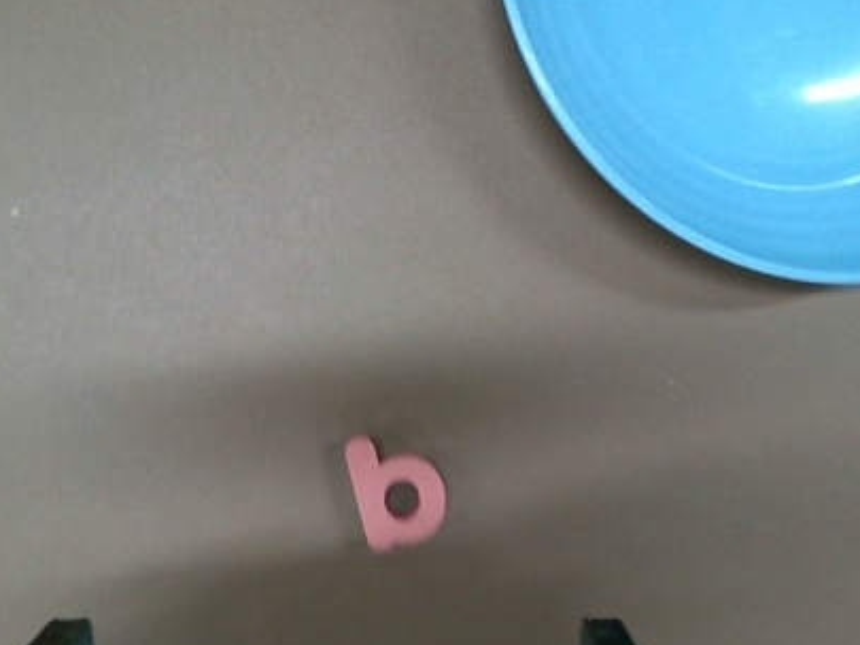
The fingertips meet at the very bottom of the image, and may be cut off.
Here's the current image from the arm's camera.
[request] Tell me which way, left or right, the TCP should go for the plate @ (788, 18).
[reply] Right.
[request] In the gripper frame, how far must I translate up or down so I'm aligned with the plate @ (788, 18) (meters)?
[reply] Up 0.147 m.
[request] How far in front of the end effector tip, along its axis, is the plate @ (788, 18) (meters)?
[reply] Around 0.095 m.
